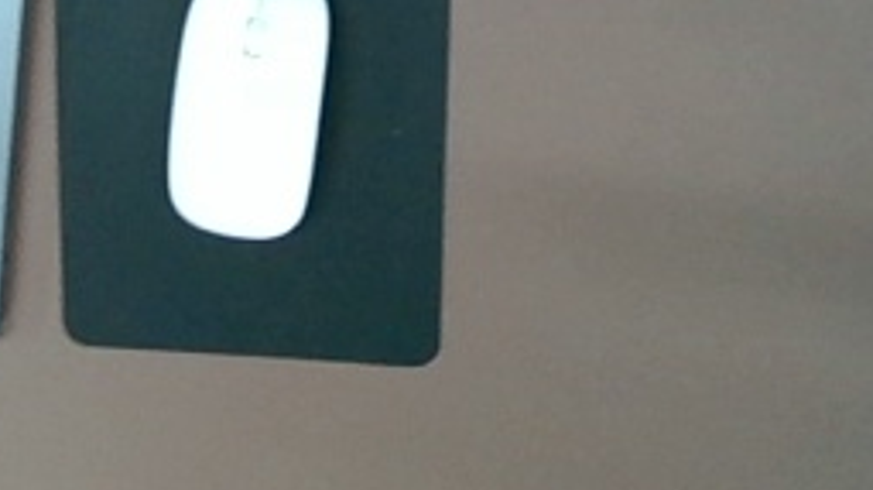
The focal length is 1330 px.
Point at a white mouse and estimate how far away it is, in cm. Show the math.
Pixel: (258, 18)
Edges: (177, 93), (320, 108)
Size in the image = √((320 − 177)² + (108 − 93)²) = 144 px
Real size ≈ 5.7 cm
Distance = focal length × real size / size in the image = 1330 × 5.7 / 144 = 52.6 cm
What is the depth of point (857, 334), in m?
0.538
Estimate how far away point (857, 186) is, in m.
0.527
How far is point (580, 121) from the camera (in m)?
0.536
